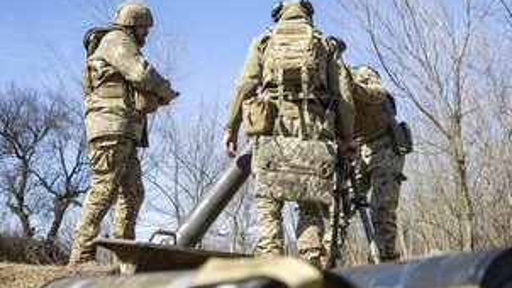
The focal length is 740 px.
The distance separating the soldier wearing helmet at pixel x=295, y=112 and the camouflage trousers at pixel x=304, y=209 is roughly 0.60 m.
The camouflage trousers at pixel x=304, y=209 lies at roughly 4.31 m from the camera.
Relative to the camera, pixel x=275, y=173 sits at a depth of 4.15 m.
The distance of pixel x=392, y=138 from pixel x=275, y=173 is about 2.16 m.
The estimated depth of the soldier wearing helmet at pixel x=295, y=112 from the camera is 4.50 m.
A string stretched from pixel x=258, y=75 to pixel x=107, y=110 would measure 0.98 m.
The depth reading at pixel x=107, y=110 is 4.67 m.
